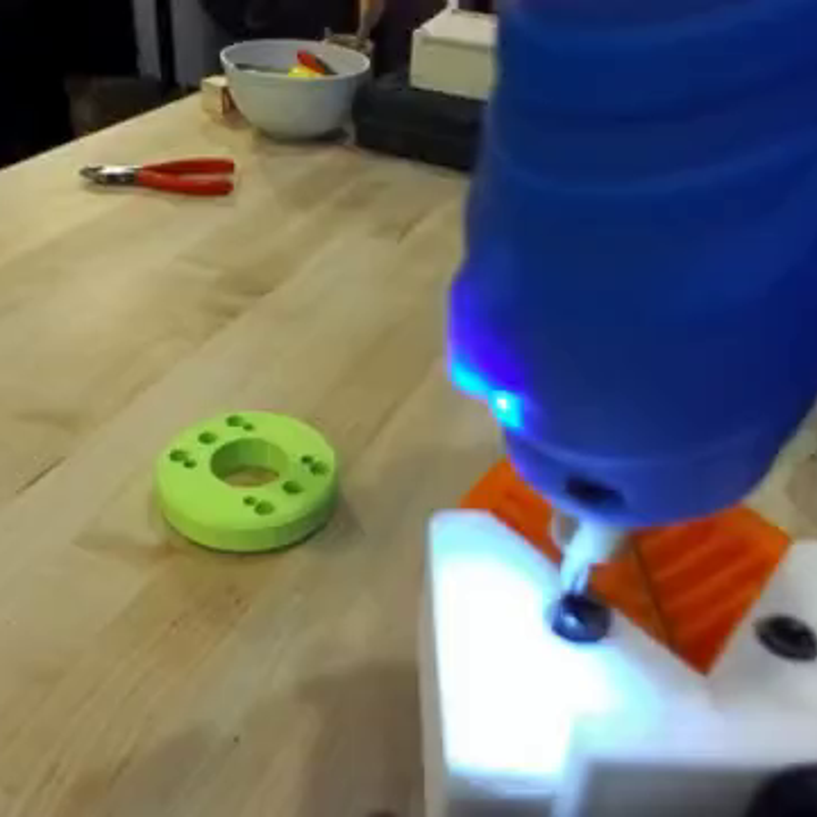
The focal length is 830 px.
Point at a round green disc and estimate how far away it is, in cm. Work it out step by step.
Position in the image: (248, 464)
Endpoints: (155, 481), (334, 481)
Apparent span = 334 - 155 = 179 px
True span ≈ 8.4 cm
Distance = focal length * true span / apparent span = 830 * 8.4 / 179 = 38.9 cm
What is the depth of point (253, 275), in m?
0.599
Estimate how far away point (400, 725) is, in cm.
31.5
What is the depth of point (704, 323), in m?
0.090
